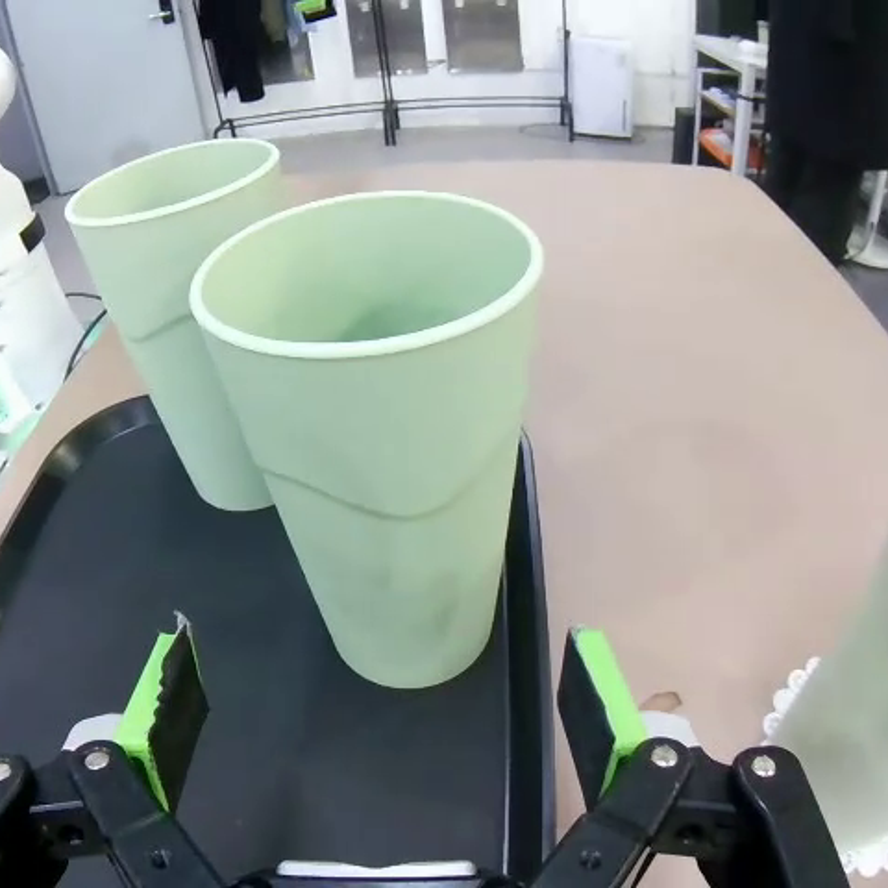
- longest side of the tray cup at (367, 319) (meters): 0.141
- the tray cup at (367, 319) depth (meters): 0.213
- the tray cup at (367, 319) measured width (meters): 0.073
